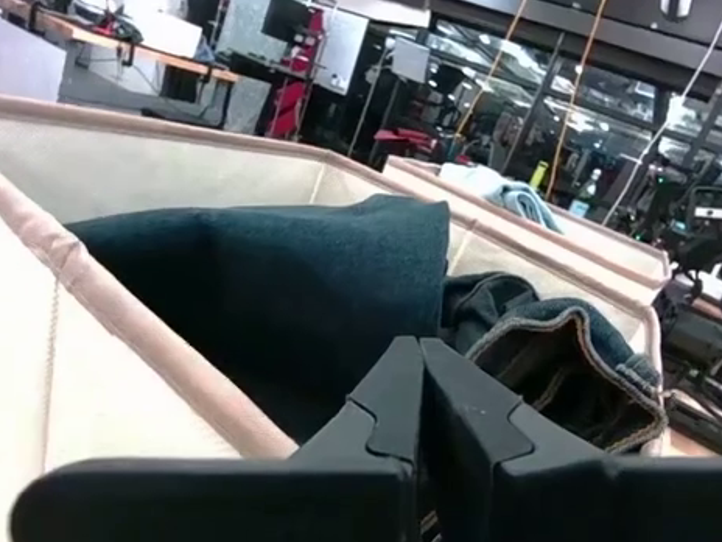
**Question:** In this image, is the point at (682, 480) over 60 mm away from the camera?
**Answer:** No.

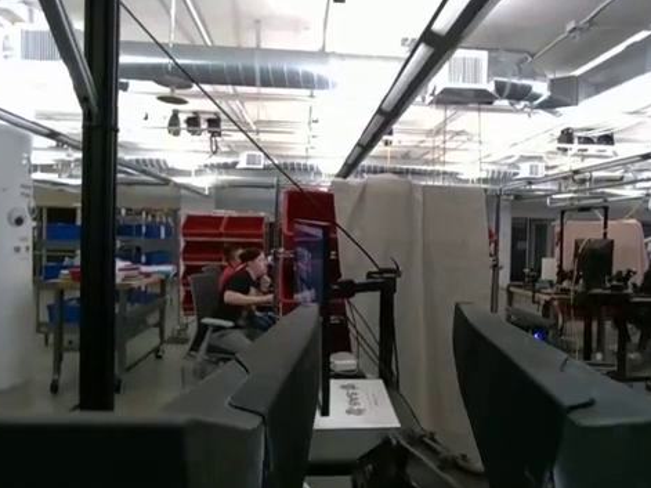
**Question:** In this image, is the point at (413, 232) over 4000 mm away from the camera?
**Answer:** No.

